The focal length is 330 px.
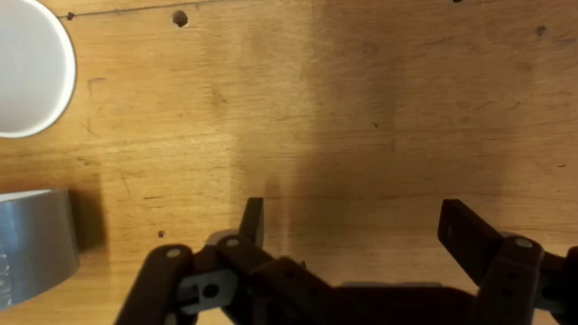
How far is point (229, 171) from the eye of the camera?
0.671ft

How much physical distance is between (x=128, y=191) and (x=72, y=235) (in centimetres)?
4.3

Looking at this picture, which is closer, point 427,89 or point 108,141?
point 427,89

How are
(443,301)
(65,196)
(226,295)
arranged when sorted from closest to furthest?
1. (443,301)
2. (226,295)
3. (65,196)

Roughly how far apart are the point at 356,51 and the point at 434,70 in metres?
0.045

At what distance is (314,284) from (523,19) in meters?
0.189

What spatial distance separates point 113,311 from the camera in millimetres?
222

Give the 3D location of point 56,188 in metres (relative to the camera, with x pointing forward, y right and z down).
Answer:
(0.215, -0.152, 0.016)

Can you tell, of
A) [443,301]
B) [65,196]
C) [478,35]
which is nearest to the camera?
[443,301]

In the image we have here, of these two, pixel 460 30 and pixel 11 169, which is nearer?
pixel 460 30

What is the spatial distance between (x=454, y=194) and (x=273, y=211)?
0.107 m

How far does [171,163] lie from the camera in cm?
20.8

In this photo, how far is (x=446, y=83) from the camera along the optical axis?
188 millimetres

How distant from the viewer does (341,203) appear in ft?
0.656

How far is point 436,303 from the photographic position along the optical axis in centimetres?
8.8

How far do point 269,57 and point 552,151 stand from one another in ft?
0.554

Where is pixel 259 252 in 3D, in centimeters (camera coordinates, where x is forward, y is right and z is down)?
(10.8, -1.0, 2.9)

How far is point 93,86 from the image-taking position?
0.681 feet

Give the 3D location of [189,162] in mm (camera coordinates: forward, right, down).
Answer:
(206, -63, -1)

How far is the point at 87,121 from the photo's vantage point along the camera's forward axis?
8.27 inches

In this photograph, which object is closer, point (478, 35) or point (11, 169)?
point (478, 35)

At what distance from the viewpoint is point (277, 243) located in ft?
0.677

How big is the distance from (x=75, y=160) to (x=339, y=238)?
17.5 cm
